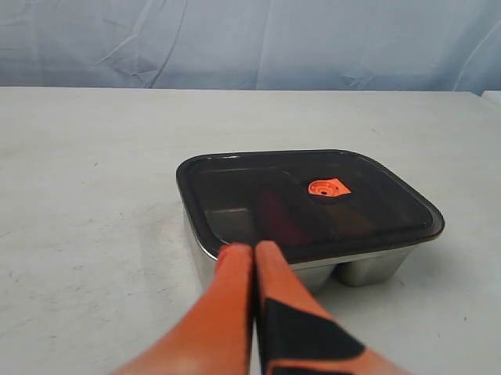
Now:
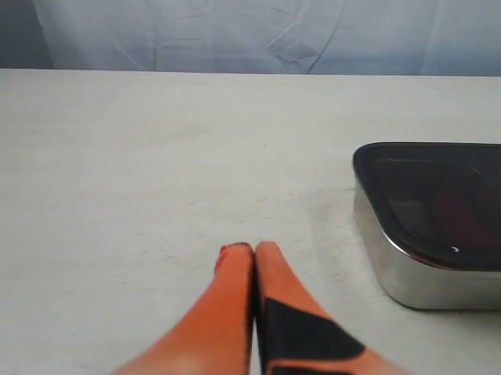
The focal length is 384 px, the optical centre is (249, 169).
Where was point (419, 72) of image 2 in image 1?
[255, 86]
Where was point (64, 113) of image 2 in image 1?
out of view
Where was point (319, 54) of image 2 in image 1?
[160, 68]
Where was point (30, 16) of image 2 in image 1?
out of view
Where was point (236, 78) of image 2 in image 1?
[68, 92]
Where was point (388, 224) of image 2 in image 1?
[200, 235]
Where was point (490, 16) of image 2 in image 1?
[308, 38]
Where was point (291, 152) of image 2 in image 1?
[126, 169]
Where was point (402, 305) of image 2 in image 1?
hidden
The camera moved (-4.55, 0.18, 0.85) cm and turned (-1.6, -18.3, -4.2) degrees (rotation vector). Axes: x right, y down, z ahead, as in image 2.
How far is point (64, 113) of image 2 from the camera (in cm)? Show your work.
Same point in image 1: out of view, so can't triangulate
Estimated depth ~ 51.7 cm
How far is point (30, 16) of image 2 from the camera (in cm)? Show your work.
Same point in image 1: out of view, so can't triangulate
Estimated depth ~ 62.8 cm
